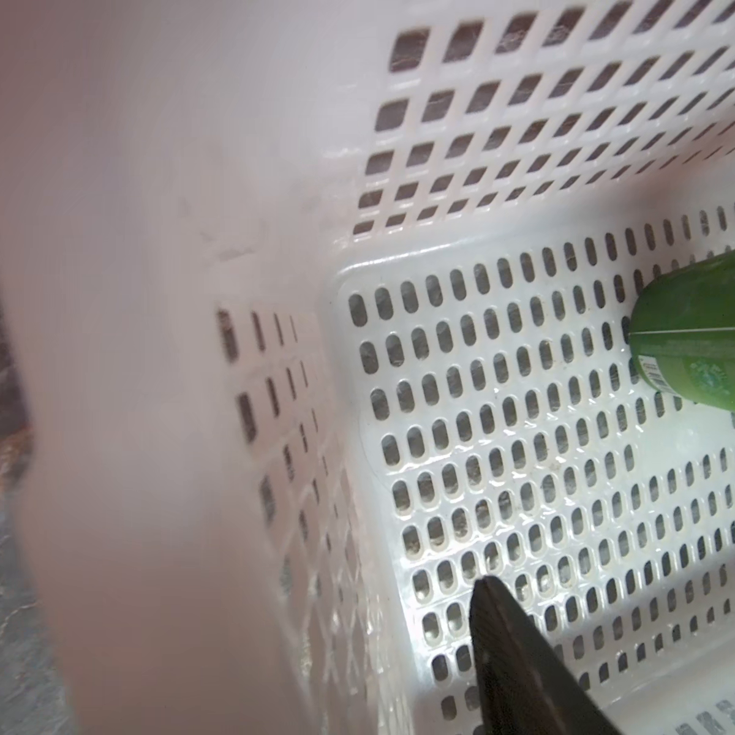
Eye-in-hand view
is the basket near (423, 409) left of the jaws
no

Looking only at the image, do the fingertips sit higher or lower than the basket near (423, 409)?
lower

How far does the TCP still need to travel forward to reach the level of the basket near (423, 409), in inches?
approx. 2.4 inches

